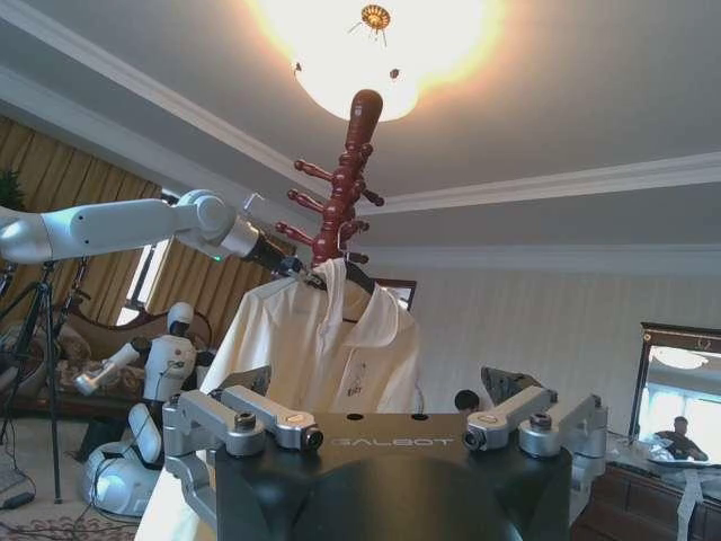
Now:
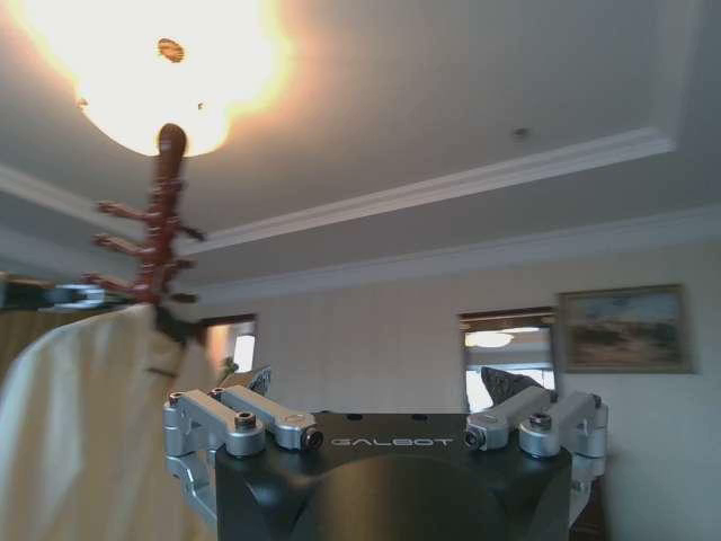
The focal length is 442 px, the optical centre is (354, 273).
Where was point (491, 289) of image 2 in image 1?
[697, 301]
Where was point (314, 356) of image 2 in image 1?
[469, 335]
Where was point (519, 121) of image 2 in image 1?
out of view
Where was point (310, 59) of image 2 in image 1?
[517, 21]
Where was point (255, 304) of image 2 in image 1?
[415, 272]
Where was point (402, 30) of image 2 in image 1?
out of view
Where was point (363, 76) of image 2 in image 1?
[576, 39]
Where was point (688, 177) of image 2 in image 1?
out of view
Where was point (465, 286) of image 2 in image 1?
[661, 293]
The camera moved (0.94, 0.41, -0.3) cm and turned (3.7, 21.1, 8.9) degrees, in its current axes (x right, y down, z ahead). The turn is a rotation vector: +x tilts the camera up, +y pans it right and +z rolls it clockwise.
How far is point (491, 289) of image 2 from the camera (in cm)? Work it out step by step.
Same point in image 1: (697, 301)
Lens distortion: small
With the camera's turn undone = (697, 301) rotated by (-3.7, -21.1, -8.9) degrees = (490, 290)
Shift in x = 490 - 491 = -1 px, too small to triangulate
Depth by eye ≈ 367.8 cm
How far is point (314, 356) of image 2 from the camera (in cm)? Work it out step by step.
Same point in image 1: (469, 335)
Lens distortion: small
With the camera's turn undone = (469, 335) rotated by (-3.7, -21.1, -8.9) degrees = (315, 357)
Shift in x = 315 - 314 = 1 px, too small to triangulate
Depth by eye ≈ 436.9 cm
